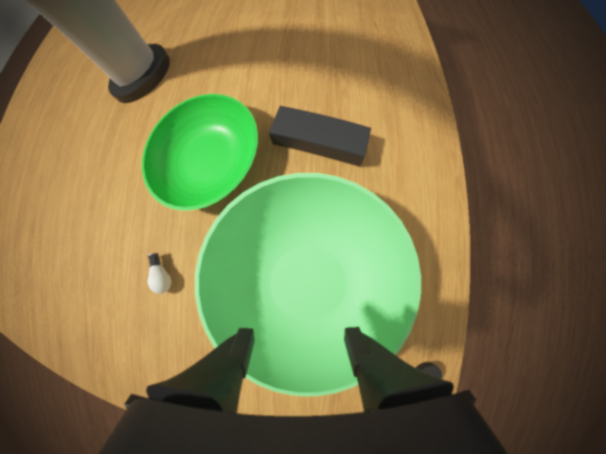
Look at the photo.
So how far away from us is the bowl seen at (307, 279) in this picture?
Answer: Depth: 8.1 in.
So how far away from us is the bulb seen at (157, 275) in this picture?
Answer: Depth: 7.7 in.
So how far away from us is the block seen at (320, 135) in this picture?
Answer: Depth: 8.0 in.
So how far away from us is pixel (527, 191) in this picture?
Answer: Depth: 32.5 in.
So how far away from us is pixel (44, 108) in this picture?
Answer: Depth: 10.6 in.
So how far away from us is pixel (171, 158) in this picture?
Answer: Depth: 8.9 in.
